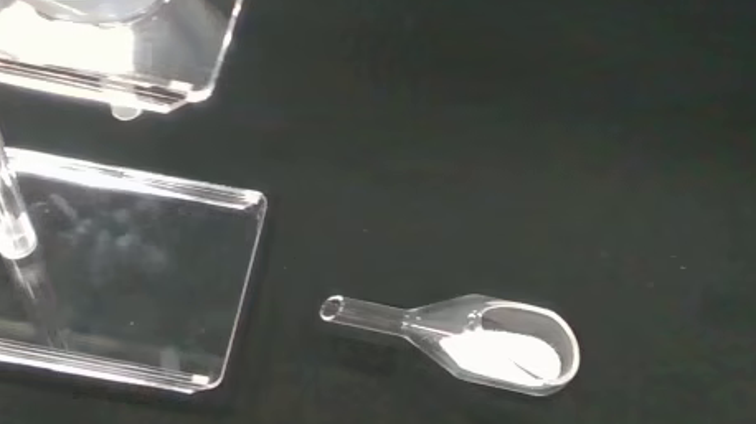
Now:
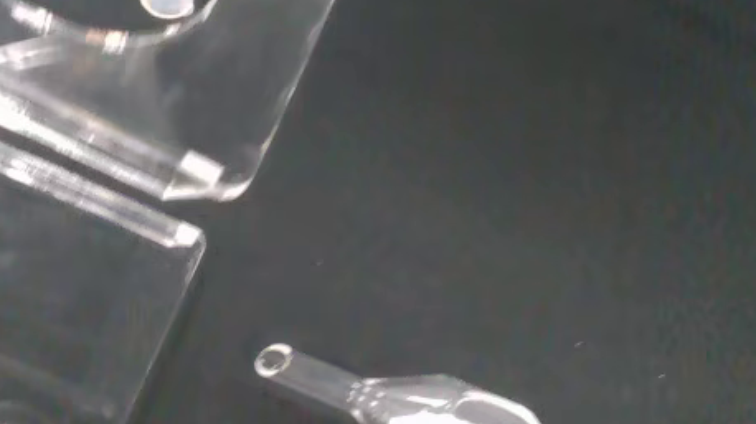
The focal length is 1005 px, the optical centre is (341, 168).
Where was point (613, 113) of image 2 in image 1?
[608, 59]
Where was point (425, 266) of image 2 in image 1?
[453, 217]
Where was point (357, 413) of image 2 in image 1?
[408, 336]
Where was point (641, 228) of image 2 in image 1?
[646, 150]
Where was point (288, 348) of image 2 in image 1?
[342, 297]
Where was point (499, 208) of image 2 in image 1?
[513, 159]
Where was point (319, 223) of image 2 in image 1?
[358, 200]
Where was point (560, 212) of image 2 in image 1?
[569, 151]
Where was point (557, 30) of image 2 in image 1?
[547, 1]
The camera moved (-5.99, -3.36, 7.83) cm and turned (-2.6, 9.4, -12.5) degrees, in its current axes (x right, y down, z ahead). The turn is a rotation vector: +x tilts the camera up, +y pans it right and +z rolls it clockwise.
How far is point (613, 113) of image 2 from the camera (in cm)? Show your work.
Same point in image 1: (608, 59)
Lens distortion: small
With the camera's turn undone = (608, 59) rotated by (2.6, -9.4, 12.5) degrees = (461, 58)
Parallax in x = 461 - 613 = -152 px
Pixels from centre = 461 - 341 = 120 px
Depth = (focal length · move right - pixels from centre · move ahead) / parallax = (1005 · (-5.99) - 120 · 7.83) / (-152) = (-6019.95 - 939.6) / (-152) = -6959.55 / (-152) = 45.8 cm
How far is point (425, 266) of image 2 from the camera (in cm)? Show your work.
Same point in image 1: (453, 217)
Lens distortion: small
With the camera's turn undone = (453, 217) rotated by (2.6, -9.4, 12.5) degrees = (281, 177)
Parallax in x = 281 - 425 = -144 px
Pixels from centre = 281 - 341 = -60 px
Depth = (focal length · move right - pixels from centre · move ahead) / parallax = (1005 · (-5.99) - (-60) · 7.83) / (-144) = (-6019.95 - (-469.8)) / (-144) = -5550.15 / (-144) = 38.5 cm
